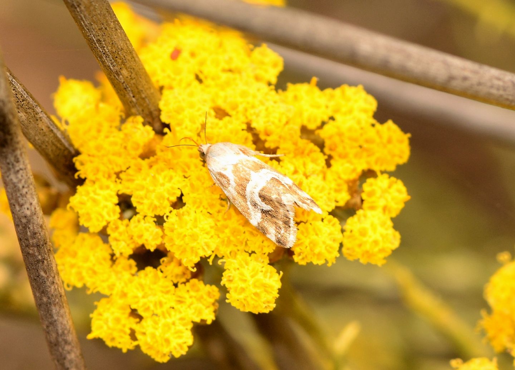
how long is the moth at column 257, row 189
Measure in cm. Answer in JSON.
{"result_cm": 1.0}
How wide do my fingers need to spread to hold the moth at column 257, row 189? Measure in cm. Answer in JSON.
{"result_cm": 0.5}
